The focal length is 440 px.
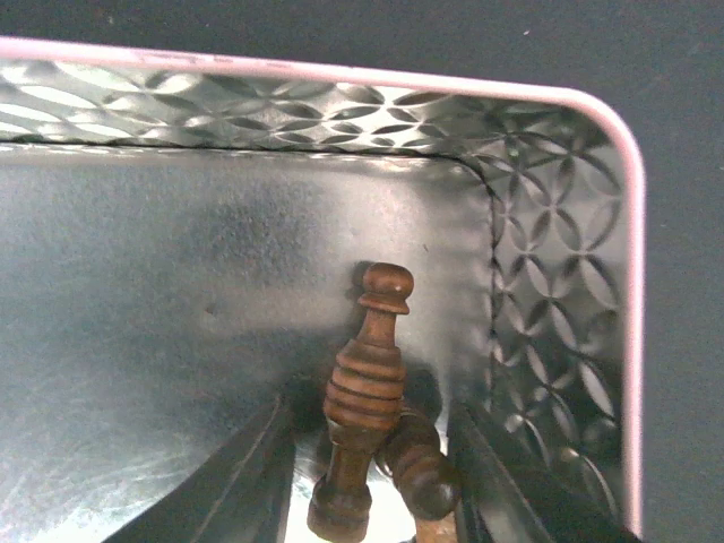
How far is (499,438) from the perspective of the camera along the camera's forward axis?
0.072 meters

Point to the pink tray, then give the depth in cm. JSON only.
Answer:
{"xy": [339, 74], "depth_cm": 5.7}

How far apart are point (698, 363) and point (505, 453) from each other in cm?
9.4

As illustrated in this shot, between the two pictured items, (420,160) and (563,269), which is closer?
(563,269)

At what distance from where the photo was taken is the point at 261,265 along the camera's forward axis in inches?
3.91

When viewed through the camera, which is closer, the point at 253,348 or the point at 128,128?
the point at 128,128

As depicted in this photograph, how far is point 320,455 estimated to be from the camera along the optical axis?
101 millimetres

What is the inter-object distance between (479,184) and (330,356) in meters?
0.054

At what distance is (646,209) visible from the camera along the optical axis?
11.9 cm

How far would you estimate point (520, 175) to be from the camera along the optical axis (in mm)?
91

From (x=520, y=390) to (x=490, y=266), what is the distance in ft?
0.098

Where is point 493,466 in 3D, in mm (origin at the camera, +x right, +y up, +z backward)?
(20, -28, -64)

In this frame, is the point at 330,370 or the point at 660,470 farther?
the point at 660,470

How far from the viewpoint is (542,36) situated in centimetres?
11.2

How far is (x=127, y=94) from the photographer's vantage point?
0.202ft

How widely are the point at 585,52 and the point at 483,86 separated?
0.249 ft

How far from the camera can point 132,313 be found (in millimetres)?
95

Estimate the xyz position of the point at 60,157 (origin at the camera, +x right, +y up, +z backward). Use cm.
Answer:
(-6.1, 2.3, -8.9)
